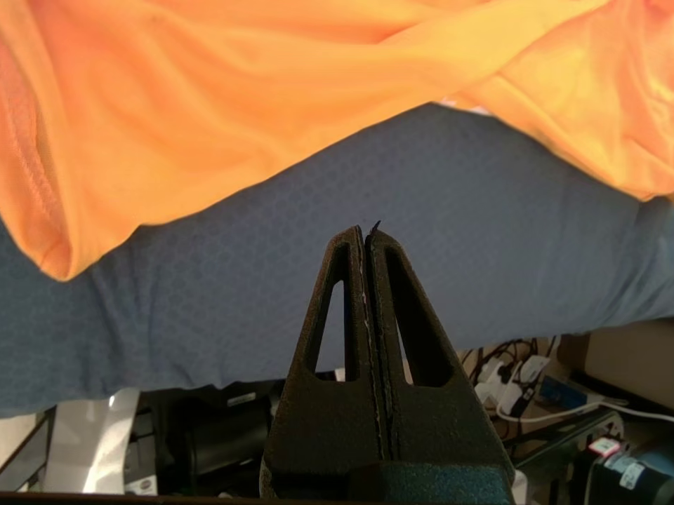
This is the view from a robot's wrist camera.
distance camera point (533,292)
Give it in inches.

It's roughly 15.1 in from the lens.

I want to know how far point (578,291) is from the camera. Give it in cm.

41.9 cm from the camera.

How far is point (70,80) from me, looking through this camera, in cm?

Roughly 14.8 cm.

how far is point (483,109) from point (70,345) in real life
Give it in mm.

About 262 mm.

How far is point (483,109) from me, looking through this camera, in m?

The depth is 0.290 m.

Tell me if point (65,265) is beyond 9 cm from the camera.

Yep

